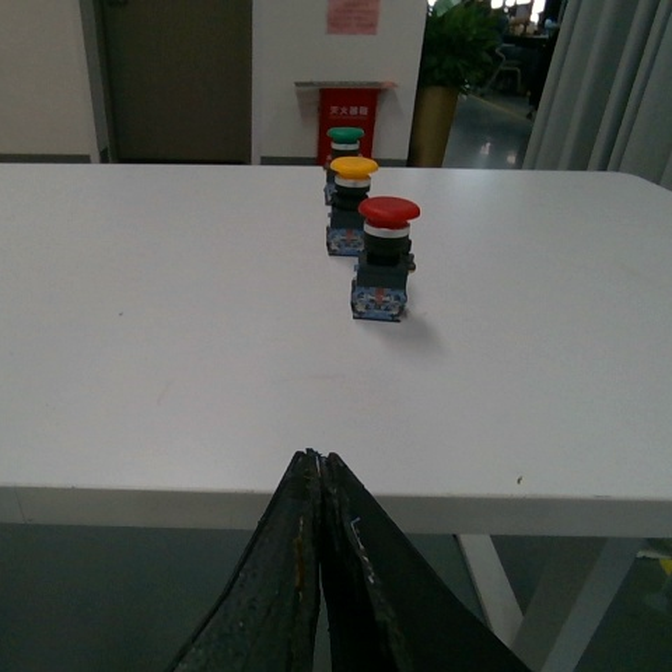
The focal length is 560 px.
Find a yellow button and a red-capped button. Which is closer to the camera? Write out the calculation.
Yellow button: pixel (349, 167), depth: about 43.3 cm
Red-capped button: pixel (384, 210), depth: about 33.4 cm
Depths: 33.4 < 43.3
Closer: red-capped button
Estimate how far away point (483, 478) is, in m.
0.25
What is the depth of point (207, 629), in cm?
6.1
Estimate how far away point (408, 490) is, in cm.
24.4
